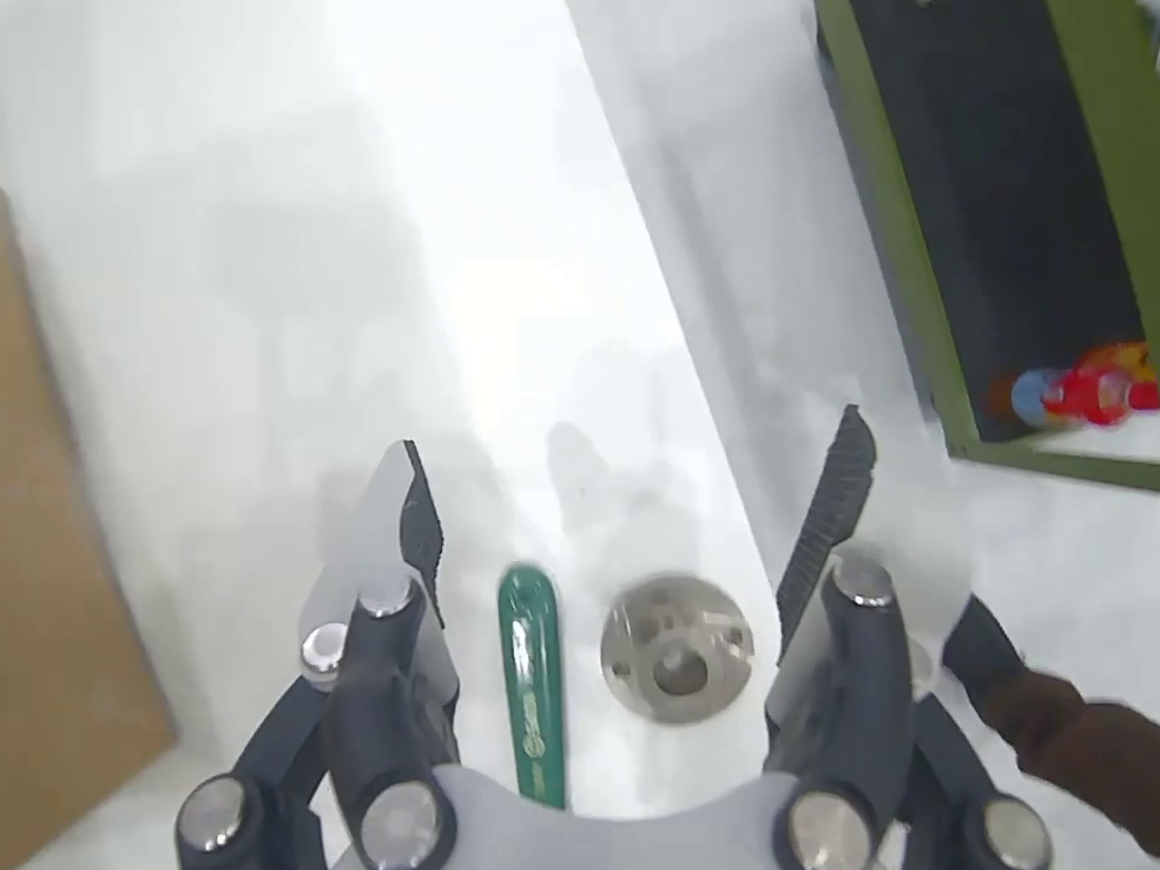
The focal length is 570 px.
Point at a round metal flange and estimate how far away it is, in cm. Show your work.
Location: (678, 646)
Edges: (601, 648), (752, 648)
Size in the image = 752 - 601 = 151 px
Real size ~ 5.5 cm
Distance from the camera = focal length * real size / size in the image = 570 * 5.5 / 151 = 20.8 cm
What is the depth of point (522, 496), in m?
0.212
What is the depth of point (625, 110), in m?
0.786
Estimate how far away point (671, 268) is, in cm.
79.1
